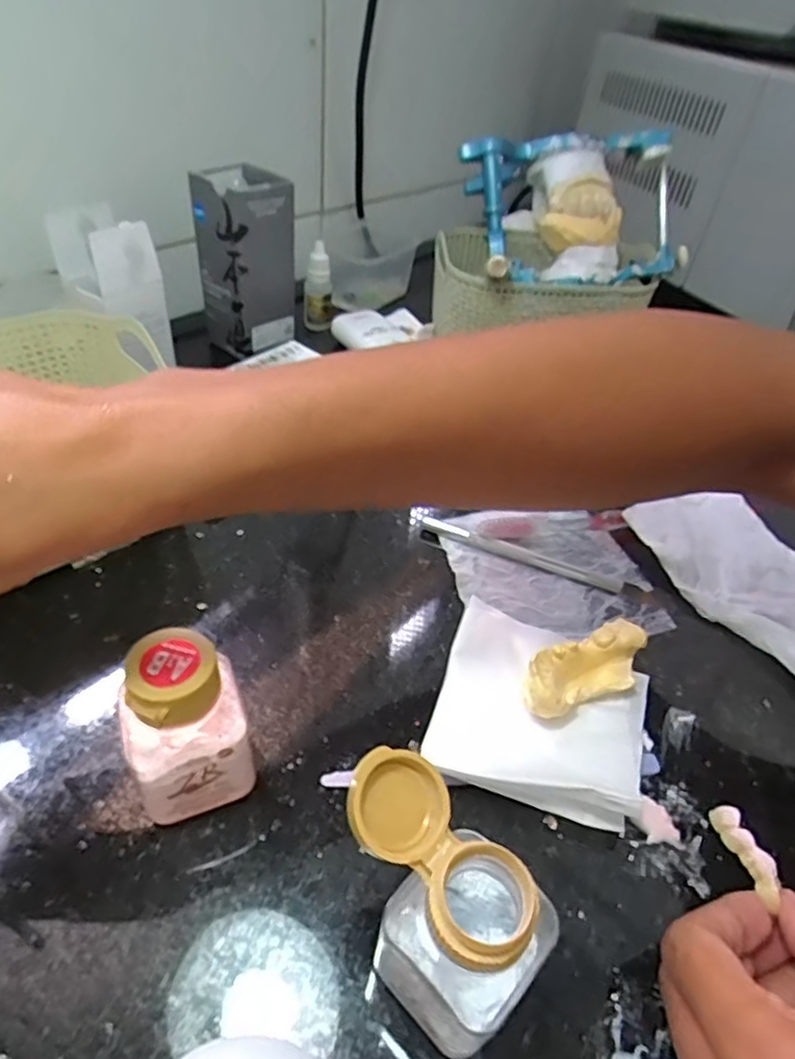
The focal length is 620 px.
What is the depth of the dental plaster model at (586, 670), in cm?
28.3
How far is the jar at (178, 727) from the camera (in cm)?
22.6
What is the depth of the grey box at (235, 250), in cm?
50.2
